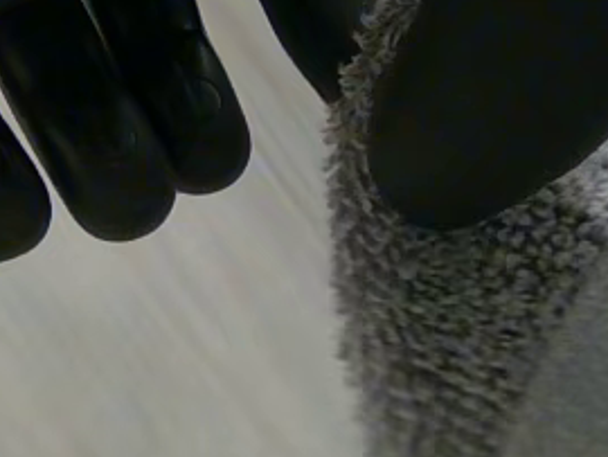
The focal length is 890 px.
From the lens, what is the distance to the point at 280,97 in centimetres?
57.6

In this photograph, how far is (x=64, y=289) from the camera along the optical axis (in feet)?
1.672

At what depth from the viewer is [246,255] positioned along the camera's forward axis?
0.556 metres

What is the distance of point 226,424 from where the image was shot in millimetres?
540

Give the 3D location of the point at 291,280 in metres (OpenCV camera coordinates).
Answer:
(-0.009, 0.033, 0.567)

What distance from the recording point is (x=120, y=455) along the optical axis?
513 mm

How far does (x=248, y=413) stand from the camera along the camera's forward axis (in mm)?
546

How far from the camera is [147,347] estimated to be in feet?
1.723

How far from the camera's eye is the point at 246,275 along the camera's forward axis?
1.820 feet

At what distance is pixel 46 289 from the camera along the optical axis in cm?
50.5

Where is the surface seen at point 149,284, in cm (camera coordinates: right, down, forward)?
(-9.4, 3.4, 53.0)
